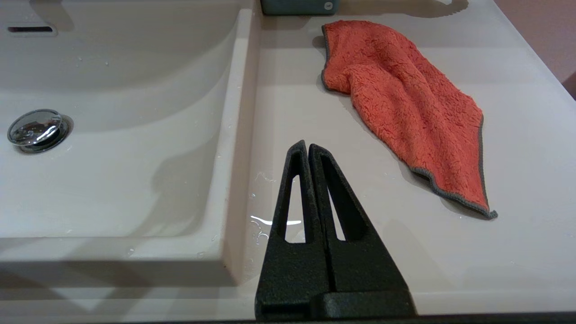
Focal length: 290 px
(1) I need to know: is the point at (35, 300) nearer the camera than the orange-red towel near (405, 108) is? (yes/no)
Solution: yes
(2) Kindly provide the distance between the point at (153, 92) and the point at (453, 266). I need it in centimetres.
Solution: about 40.5 cm
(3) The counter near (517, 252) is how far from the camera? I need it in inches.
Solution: about 8.9 in
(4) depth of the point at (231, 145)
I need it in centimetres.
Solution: about 23.8 cm
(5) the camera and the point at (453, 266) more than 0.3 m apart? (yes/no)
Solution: no
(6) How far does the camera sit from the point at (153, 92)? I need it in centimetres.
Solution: about 40.2 cm
